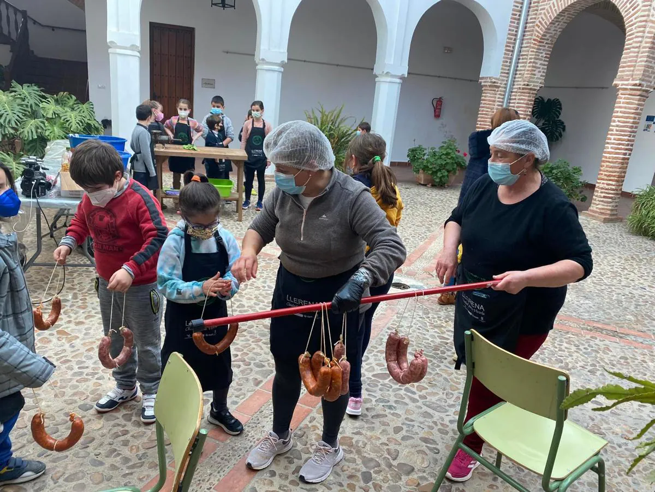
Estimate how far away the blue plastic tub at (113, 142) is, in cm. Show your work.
Endpoints: (98, 137), (126, 142)
Actual size ~ 32.2 cm
Size in the image = sqrt((126 - 98)**2 + (142 - 137)**2) = 28 px
Focal length ~ 470 px
Distance = focal length * actual size / size in the image = 470 * 32.2 / 28 = 540.5 cm
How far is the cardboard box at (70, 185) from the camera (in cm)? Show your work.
Endpoints: (68, 171), (68, 197)
Actual size ~ 24.8 cm
Size in the image = 197 - 171 = 26 px
Distance = focal length * actual size / size in the image = 470 * 24.8 / 26 = 448.3 cm
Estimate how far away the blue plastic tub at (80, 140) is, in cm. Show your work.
Endpoints: (70, 148), (98, 135)
Actual size ~ 33.0 cm
Size in the image = sqrt((98 - 70)**2 + (148 - 135)**2) = 31 px
Distance = focal length * actual size / size in the image = 470 * 33.0 / 31 = 500.3 cm
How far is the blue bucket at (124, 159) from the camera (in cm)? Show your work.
Endpoints: (119, 150), (126, 170)
Actual size ~ 22.5 cm
Size in the image = sqrt((126 - 119)**2 + (170 - 150)**2) = 21 px
Distance = focal length * actual size / size in the image = 470 * 22.5 / 21 = 503.6 cm
